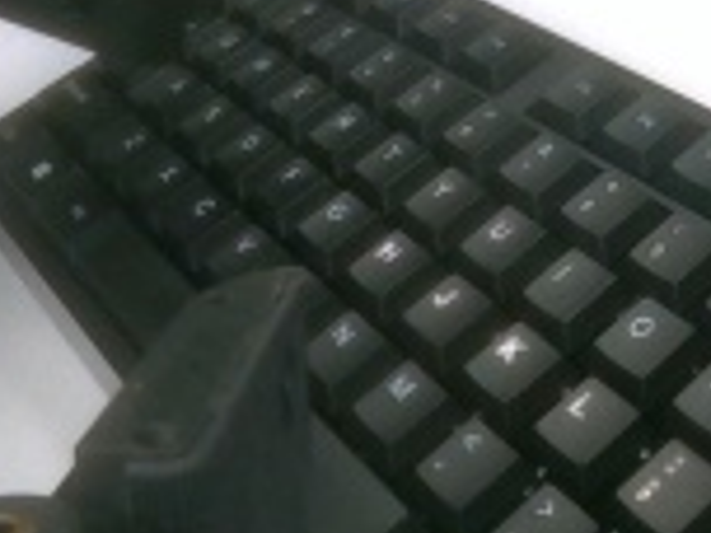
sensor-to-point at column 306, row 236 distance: 219 mm
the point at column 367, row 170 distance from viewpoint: 227 mm
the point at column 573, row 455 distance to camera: 164 mm
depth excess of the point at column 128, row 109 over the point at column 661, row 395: 107 mm
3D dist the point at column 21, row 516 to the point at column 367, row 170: 163 mm
